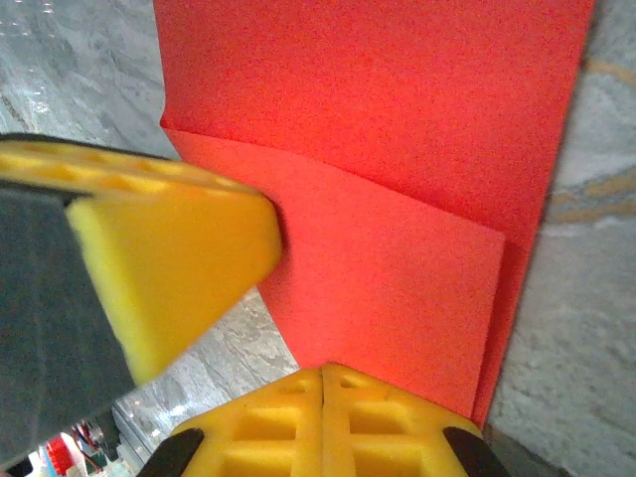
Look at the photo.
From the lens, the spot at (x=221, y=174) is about 10 cm away.
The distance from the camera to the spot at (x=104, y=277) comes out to 6 cm.
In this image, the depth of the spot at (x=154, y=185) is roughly 8 cm.
